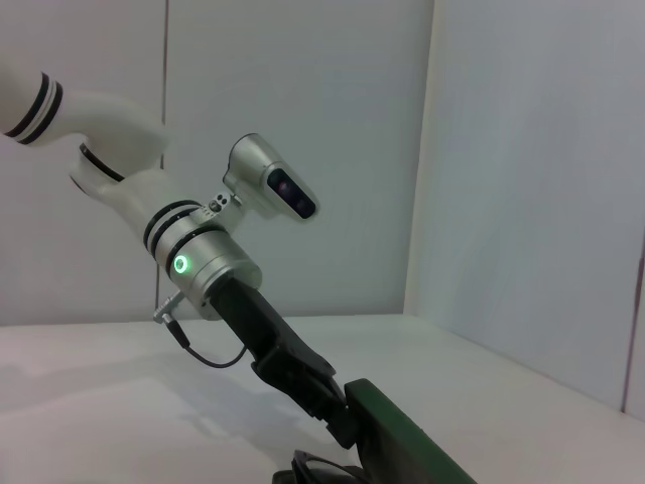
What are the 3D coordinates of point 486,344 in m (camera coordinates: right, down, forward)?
(0.210, 0.134, 0.817)

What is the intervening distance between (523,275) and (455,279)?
141 millimetres

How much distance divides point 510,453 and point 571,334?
0.21 m

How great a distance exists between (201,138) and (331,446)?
45.2 cm

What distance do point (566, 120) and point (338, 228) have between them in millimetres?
361

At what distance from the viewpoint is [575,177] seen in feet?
2.17

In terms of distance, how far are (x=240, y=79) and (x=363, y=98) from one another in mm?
183

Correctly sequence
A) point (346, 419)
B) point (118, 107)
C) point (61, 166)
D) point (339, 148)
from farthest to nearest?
point (339, 148)
point (61, 166)
point (118, 107)
point (346, 419)

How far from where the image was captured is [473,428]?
56.2 centimetres

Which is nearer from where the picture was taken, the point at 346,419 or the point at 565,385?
the point at 346,419

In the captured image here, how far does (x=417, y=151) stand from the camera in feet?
3.07

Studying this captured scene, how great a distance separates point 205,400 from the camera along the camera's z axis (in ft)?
1.86

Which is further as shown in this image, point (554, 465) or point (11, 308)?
point (11, 308)

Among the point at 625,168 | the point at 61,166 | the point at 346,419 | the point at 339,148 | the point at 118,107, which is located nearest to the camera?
the point at 346,419

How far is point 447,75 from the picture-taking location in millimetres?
872

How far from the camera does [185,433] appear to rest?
0.50 m

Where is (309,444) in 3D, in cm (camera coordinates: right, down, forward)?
(-1.6, 16.4, 50.3)

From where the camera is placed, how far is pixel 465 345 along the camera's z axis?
83.1 centimetres

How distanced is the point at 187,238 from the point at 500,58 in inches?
19.83

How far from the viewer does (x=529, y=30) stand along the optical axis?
2.369ft

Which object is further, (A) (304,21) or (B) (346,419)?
(A) (304,21)

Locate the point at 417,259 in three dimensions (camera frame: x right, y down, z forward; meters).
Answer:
(0.139, 0.024, 0.955)

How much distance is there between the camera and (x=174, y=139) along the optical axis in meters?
0.78
